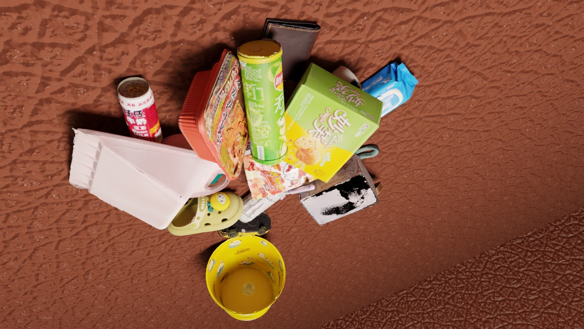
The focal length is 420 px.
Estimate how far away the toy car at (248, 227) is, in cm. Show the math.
Edge pixels: (220, 236), (270, 219)
Physical span parallel to the image plane ≈ 14.4 cm
Apparent span = √((270 - 220)² + (236 - 219)²) = 53 px
Distance = focal length · physical span / apparent span = 420 · 14.4 / 53 = 114.1 cm
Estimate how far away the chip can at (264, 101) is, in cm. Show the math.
Edge pixels: (259, 40), (264, 164)
Physical span parallel to the image plane ≈ 21.5 cm
Apparent span = √((264 - 259)² + (164 - 40)²) = 124 px
Distance = focal length · physical span / apparent span = 420 · 21.5 / 124 = 72.8 cm
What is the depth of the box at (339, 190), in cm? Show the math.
Edge pixels: (310, 215), (370, 175)
Physical span parallel to the image plane ≈ 19.1 cm
Apparent span = √((370 - 310)² + (215 - 175)²) = 72 px
Distance = focal length · physical span / apparent span = 420 · 19.1 / 72 = 111.4 cm
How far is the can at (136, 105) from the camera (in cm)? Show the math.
Edge pixels: (132, 76), (148, 140)
Physical span parallel to the image plane ≈ 11.2 cm
Apparent span = √((148 - 132)² + (140 - 76)²) = 66 px
Distance = focal length · physical span / apparent span = 420 · 11.2 / 66 = 71.3 cm
